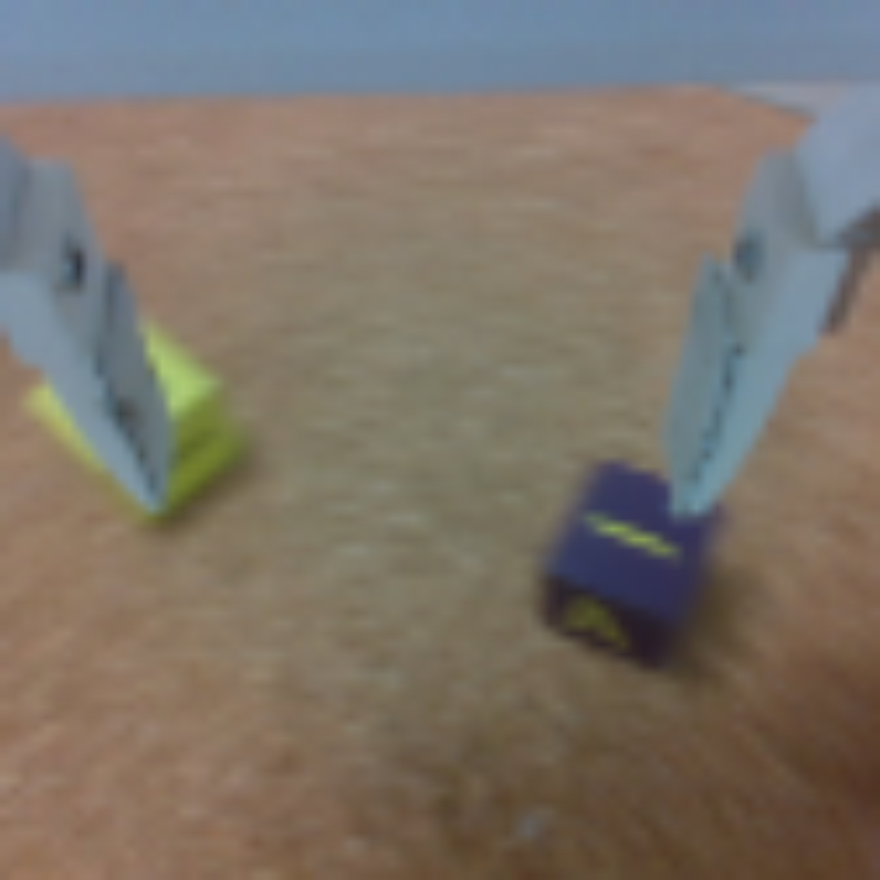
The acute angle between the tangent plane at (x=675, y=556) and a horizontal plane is 4°.
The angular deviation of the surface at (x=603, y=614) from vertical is 2°.
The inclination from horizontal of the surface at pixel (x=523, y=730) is 0°.
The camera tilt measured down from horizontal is 59°.
